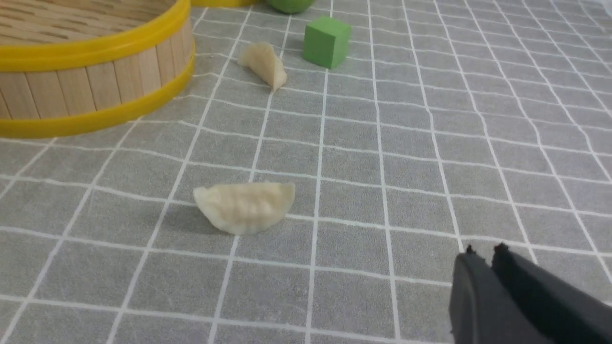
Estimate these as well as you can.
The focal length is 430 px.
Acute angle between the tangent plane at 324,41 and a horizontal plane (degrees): 87
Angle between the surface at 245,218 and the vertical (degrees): 28
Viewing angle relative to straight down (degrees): 48
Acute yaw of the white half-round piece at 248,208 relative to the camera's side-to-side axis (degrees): 15
